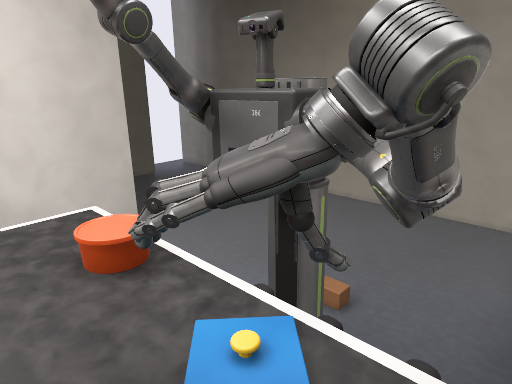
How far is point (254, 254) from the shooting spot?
2.784 m

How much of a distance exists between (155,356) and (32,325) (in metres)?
0.199

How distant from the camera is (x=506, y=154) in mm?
3006

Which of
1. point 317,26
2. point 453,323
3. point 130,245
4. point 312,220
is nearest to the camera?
point 312,220

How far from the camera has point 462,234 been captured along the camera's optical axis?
10.139 ft

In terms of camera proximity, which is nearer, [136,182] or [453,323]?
[453,323]

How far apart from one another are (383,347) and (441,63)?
1.852 metres

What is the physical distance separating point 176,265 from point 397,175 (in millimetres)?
422

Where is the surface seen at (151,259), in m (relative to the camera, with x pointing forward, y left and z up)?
(0.677, 0.200, -0.129)

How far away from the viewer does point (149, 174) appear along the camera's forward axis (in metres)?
5.451

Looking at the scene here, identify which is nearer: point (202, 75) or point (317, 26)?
point (317, 26)

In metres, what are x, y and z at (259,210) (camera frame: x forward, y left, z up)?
(3.777, -0.037, -0.198)

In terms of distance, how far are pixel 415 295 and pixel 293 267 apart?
4.112ft

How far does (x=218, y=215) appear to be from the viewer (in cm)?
364.9

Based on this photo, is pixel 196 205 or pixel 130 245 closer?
pixel 196 205

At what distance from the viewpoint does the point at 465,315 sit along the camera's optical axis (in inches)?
79.08

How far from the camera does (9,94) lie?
2464 millimetres

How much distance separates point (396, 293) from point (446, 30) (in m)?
2.277

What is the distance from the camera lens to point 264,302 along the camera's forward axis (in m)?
0.536

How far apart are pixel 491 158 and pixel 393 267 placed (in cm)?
145.9

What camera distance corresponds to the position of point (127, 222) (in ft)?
2.244

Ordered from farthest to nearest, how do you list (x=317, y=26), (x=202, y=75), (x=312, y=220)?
(x=202, y=75)
(x=317, y=26)
(x=312, y=220)

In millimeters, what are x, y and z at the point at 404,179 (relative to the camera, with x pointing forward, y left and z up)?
(406, -171, 14)
